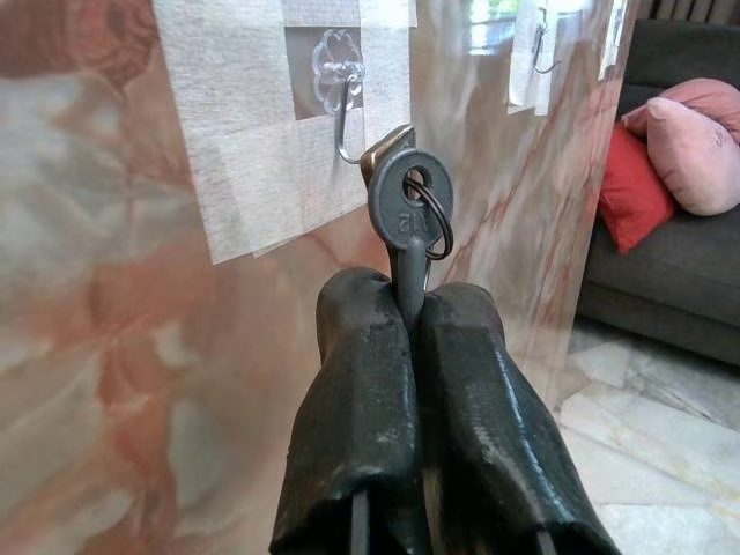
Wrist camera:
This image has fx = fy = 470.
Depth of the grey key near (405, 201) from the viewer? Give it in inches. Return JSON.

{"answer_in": 3.4}

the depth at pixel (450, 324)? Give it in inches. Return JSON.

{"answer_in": 3.1}

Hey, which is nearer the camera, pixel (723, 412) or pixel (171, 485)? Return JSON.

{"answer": "pixel (171, 485)"}

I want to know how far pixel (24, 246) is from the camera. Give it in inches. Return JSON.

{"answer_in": 3.3}

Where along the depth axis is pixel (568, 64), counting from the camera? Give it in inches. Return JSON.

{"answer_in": 14.5}

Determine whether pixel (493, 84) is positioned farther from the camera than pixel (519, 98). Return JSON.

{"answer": false}

